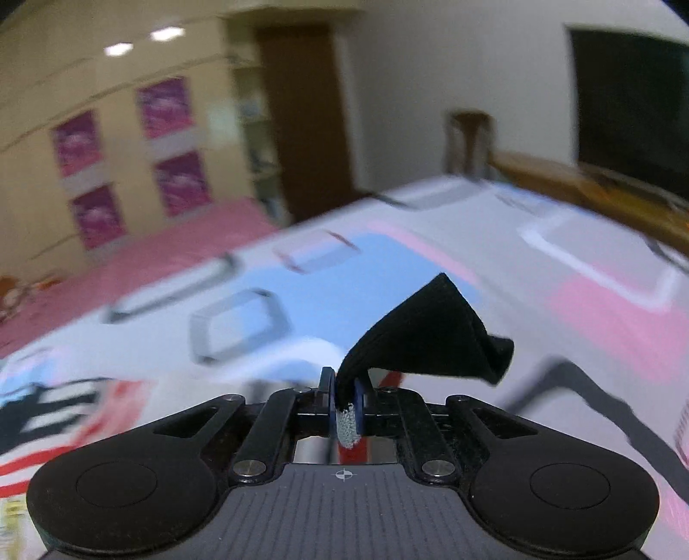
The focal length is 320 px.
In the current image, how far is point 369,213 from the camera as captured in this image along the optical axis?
0.56m

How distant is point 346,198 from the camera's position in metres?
3.17

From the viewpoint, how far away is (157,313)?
0.40 metres

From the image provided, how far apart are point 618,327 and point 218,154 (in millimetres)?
2518

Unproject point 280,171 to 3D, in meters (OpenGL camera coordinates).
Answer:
(-0.598, 1.162, -2.757)

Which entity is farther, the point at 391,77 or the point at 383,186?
the point at 383,186

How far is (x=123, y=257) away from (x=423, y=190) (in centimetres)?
159.7

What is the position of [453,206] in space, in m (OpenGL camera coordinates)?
(0.190, 0.160, -0.530)

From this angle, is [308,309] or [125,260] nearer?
[308,309]

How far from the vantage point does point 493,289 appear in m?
0.32

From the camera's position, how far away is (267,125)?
8.257ft

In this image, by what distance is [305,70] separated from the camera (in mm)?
2422

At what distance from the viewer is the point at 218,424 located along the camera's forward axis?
0.07 metres

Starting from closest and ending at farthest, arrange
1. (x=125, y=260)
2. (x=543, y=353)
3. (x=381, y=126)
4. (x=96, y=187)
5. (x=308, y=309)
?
(x=543, y=353), (x=308, y=309), (x=125, y=260), (x=96, y=187), (x=381, y=126)

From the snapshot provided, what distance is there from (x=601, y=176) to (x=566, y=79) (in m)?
0.58

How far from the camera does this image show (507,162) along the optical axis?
131.0cm

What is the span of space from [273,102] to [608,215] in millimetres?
2683

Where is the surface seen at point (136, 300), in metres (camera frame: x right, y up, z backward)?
(-0.348, -0.006, -0.454)

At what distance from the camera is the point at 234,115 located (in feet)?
6.70

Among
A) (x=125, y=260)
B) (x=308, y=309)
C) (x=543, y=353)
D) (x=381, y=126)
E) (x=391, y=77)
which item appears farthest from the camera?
(x=381, y=126)

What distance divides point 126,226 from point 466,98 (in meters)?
2.56

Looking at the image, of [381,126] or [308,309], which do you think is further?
[381,126]

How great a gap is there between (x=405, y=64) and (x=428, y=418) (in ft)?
8.72
